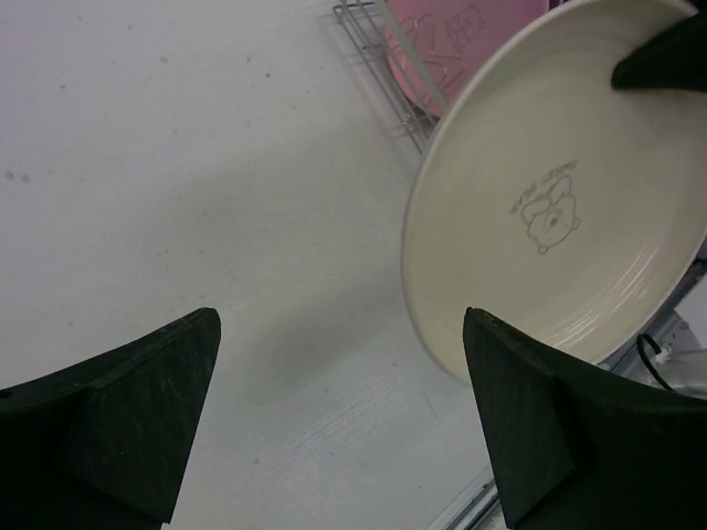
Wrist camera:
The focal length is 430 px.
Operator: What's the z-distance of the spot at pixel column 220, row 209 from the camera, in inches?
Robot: Estimated at 16.4 inches.
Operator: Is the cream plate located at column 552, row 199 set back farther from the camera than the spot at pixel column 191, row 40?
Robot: no
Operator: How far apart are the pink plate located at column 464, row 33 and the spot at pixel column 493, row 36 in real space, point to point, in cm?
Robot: That's roughly 3.3 centimetres.
